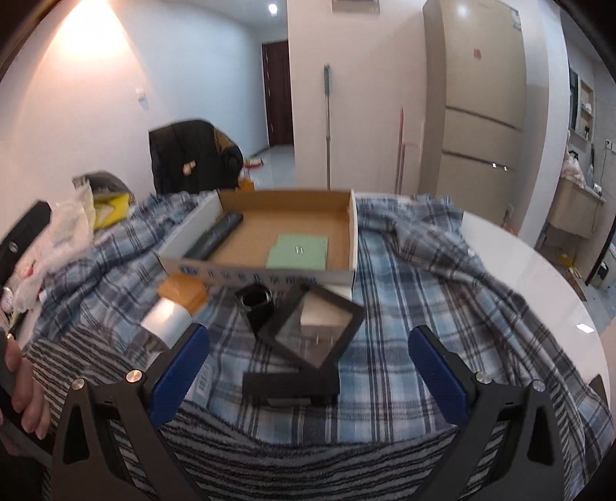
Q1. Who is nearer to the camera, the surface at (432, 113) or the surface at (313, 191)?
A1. The surface at (313, 191)

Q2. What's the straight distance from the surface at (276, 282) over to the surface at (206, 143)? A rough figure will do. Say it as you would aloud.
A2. One hundred forty-three centimetres

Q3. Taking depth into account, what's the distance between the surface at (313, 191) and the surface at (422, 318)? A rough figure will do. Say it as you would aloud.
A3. Twenty-five centimetres

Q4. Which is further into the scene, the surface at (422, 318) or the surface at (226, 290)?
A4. The surface at (226, 290)

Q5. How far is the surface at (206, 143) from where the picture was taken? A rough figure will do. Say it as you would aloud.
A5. One hundred twenty-nine centimetres

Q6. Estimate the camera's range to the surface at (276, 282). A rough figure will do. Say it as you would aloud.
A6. Twenty-four centimetres

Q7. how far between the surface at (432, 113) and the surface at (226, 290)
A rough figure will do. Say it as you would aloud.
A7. One hundred fifty centimetres

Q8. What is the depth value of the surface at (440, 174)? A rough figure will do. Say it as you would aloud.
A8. One hundred nine centimetres

